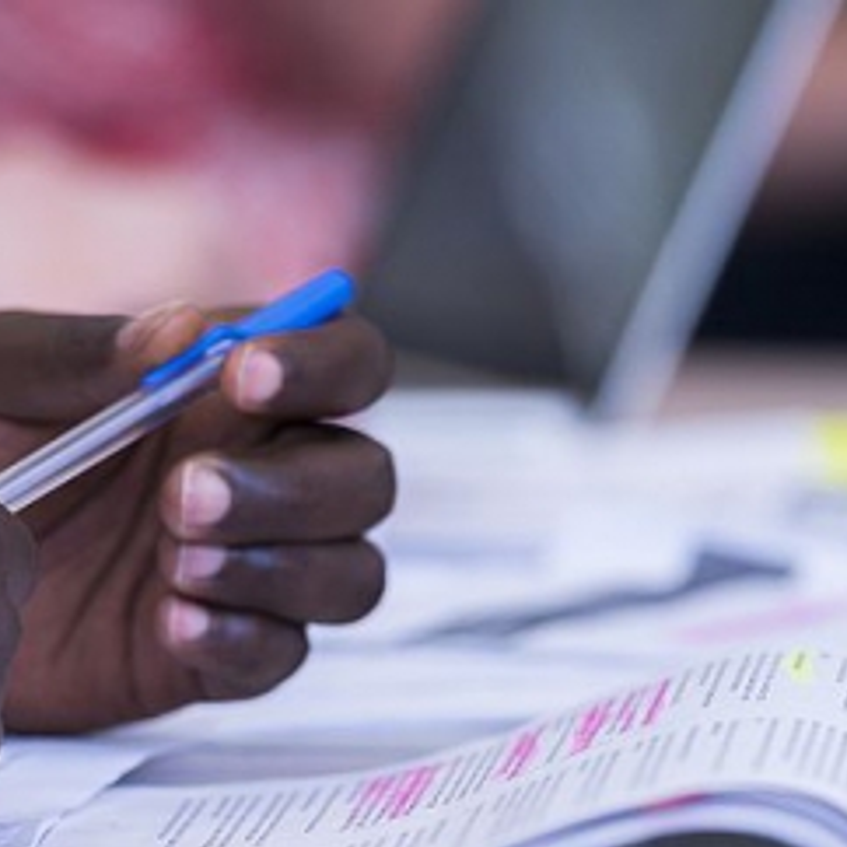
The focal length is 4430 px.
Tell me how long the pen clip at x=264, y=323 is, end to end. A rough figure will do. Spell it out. Four centimetres
